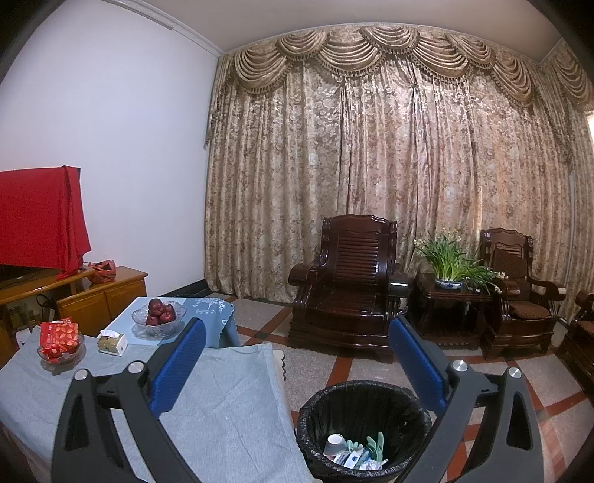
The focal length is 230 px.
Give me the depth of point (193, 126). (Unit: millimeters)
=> 2363 mm.
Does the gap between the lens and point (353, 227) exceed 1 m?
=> Yep.
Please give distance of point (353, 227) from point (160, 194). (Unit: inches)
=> 80.3 in.
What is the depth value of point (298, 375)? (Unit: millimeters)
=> 1352 mm.
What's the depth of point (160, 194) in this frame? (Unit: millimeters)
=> 2080 mm.
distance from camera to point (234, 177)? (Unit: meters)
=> 2.613 m.
